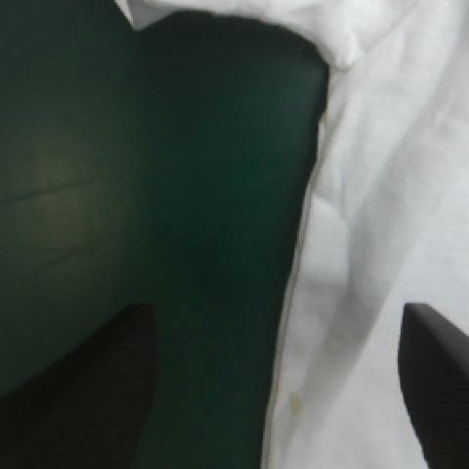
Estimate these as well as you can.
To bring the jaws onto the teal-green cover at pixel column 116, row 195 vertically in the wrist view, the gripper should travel 1in up.
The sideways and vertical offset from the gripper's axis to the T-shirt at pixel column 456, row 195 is 2in right and 1in up.
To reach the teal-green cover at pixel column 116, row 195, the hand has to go left.
